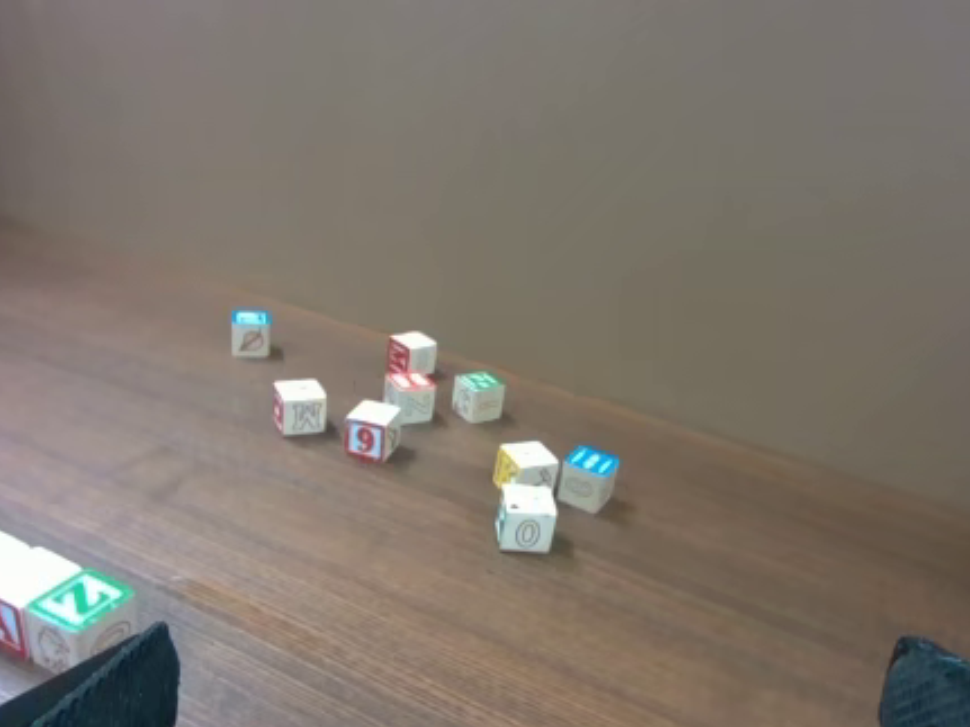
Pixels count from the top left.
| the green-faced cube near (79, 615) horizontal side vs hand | left |
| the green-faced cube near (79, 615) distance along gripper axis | 0.159 m |
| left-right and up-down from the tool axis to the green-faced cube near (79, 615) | 0.185 m left, 0.130 m down |
